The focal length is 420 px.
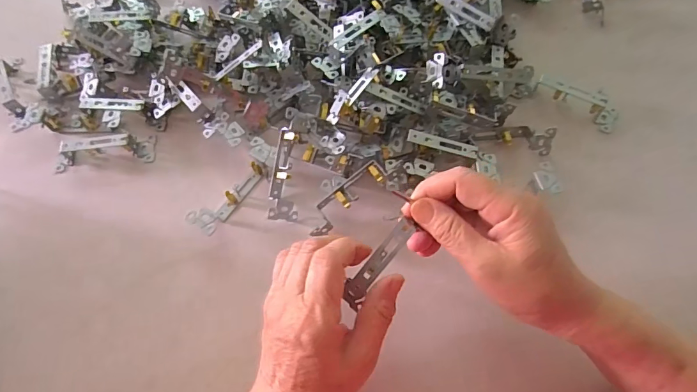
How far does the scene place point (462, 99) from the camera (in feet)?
1.417

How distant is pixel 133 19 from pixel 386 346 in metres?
0.464

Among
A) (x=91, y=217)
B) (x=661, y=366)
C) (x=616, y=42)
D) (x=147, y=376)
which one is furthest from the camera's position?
(x=616, y=42)

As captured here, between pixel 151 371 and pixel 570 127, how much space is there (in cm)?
46.8

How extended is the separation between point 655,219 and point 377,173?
0.273 meters

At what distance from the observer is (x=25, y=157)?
46.4 cm

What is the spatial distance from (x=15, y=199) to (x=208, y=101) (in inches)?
8.88

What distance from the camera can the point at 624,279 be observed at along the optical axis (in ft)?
1.274

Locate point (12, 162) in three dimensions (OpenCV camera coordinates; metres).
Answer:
(-0.369, -0.037, 0.463)

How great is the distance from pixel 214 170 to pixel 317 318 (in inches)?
9.34

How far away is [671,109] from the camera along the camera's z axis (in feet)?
1.441

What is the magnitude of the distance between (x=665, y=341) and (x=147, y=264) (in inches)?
16.66

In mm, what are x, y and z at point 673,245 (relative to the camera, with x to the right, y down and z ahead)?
(304, 46, 396)

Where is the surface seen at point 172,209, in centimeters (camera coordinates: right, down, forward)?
(-18.0, 1.3, 43.0)

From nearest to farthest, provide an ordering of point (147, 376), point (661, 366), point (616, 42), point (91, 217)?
point (661, 366), point (147, 376), point (91, 217), point (616, 42)

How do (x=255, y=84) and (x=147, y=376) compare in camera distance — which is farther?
(x=255, y=84)

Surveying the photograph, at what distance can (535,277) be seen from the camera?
0.270 metres

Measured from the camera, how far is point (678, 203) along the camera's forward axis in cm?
41.4

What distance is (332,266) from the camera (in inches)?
10.97

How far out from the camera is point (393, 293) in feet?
0.971

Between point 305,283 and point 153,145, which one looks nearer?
point 305,283

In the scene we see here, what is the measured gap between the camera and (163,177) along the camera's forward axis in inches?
17.57

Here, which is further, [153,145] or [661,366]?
[153,145]
